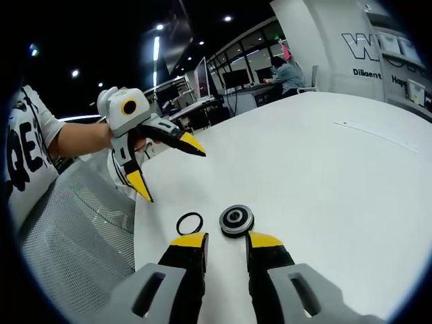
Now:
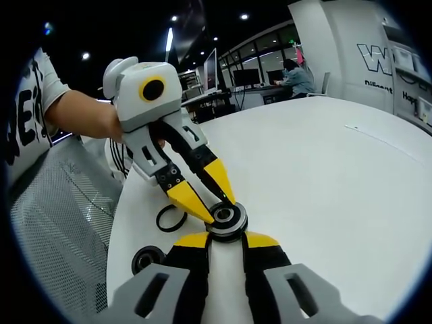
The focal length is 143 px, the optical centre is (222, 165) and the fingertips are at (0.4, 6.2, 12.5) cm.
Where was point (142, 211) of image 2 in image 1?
[160, 220]
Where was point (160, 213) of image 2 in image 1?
[179, 221]
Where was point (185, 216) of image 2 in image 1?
[202, 221]
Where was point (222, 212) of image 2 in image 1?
[233, 214]
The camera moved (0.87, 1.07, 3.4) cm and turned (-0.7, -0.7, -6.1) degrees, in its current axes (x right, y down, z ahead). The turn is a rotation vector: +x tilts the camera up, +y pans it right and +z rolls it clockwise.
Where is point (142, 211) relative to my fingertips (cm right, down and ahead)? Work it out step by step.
In image 1: (160, 220)
Lens distortion: too large to triangulate
Depth ≈ 18.4 cm
Right of the camera ≈ -12.2 cm
Down from the camera ≈ 7.0 cm
From the fingertips = (right, down, depth) - fingertips = (-12.2, 7.0, 18.4) - (0.4, 6.2, 12.5) = (-12.6, 0.8, 5.9) cm
Between the fingers? no
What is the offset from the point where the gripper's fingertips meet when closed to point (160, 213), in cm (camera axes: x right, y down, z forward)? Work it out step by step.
In image 1: (179, 221)
Lens distortion: too large to triangulate
Depth ≈ 17.0 cm
Right of the camera ≈ -8.3 cm
Down from the camera ≈ 6.4 cm
From the fingertips = (right, down, depth) - fingertips = (-8.3, 6.4, 17.0) - (0.4, 6.2, 12.5) = (-8.7, 0.2, 4.5) cm
Between the fingers? no
